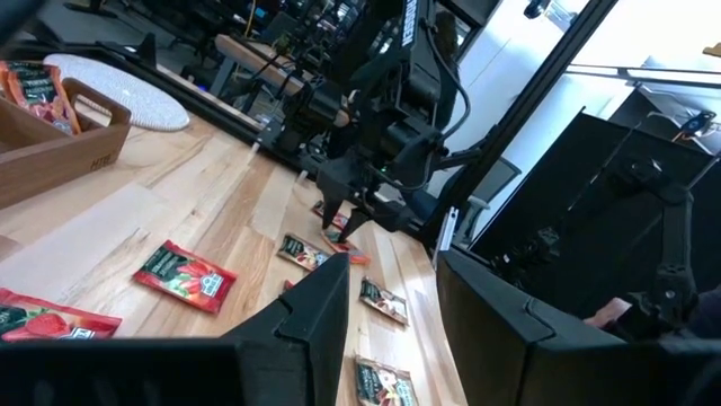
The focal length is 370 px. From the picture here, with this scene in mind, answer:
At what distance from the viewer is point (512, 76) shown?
3.587m

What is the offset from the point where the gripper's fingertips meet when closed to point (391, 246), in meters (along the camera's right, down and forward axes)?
(0.044, 0.056, 0.587)

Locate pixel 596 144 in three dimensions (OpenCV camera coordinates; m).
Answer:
(1.398, -0.371, 2.167)

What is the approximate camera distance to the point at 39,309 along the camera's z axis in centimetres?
23.2

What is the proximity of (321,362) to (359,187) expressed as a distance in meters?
0.434

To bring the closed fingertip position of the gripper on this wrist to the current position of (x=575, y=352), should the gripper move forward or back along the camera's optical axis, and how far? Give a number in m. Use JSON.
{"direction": "back", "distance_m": 0.061}

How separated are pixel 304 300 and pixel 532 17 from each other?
4120 millimetres

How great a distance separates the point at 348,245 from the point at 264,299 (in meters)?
0.238

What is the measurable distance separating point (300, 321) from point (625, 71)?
387.5 cm

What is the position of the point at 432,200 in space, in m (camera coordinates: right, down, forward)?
(0.163, -0.016, 0.863)

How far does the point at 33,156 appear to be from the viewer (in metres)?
0.282

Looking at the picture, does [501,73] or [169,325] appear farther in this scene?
[501,73]

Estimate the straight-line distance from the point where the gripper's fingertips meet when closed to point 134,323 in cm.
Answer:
24.6

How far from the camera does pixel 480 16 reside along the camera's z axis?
3512 millimetres

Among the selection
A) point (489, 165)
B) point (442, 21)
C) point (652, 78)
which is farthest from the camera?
point (652, 78)

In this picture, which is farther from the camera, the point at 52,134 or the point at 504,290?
the point at 52,134

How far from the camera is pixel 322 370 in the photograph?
0.232 feet

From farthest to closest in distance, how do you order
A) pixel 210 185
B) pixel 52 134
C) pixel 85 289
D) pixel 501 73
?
pixel 501 73 → pixel 210 185 → pixel 52 134 → pixel 85 289

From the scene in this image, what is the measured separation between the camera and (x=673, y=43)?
9.107 ft

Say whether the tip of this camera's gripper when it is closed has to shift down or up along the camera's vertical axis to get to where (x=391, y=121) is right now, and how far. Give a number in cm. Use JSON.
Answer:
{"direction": "up", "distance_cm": 13.1}

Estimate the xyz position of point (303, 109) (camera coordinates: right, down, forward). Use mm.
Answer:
(-113, -184, 694)

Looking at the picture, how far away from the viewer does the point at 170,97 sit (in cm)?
66.4

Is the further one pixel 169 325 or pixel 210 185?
pixel 210 185

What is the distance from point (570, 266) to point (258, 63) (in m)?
1.831

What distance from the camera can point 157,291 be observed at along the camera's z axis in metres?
0.301

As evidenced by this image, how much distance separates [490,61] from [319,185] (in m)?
3.616

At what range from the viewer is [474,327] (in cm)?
7.9
